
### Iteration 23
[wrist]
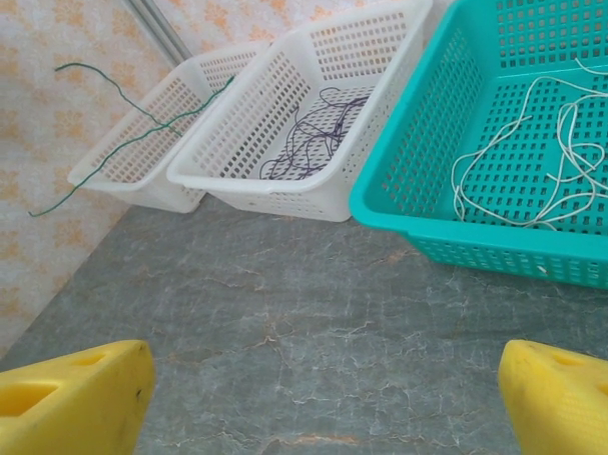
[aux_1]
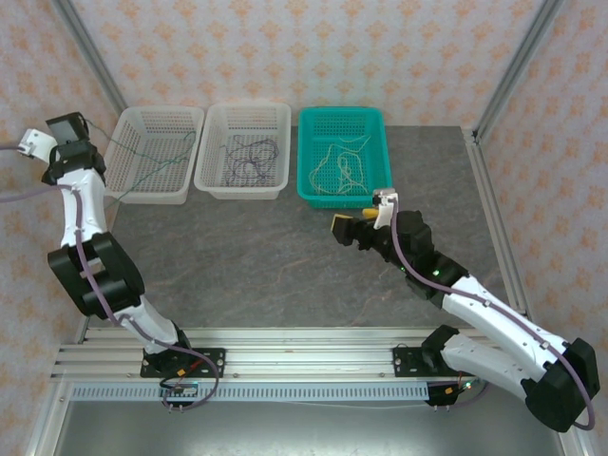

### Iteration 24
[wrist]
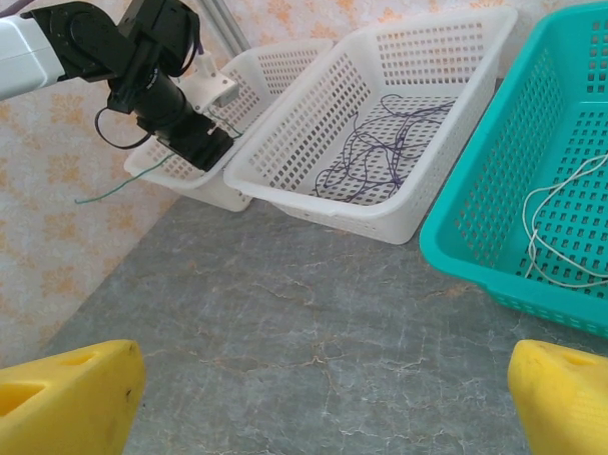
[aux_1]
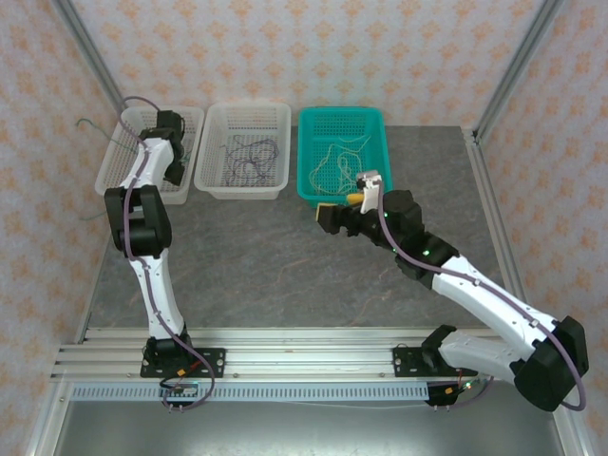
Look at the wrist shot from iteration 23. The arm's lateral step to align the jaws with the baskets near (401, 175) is 6.8 centimetres right.
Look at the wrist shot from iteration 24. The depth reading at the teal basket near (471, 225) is 32.9 centimetres.
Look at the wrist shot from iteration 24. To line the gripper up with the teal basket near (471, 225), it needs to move 12.3 centimetres right.
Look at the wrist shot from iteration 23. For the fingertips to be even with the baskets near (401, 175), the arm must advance 26.2 centimetres.
